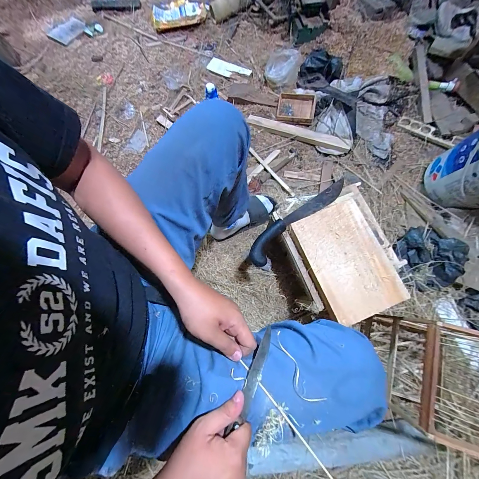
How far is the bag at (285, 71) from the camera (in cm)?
102.1
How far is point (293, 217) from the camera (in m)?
0.607
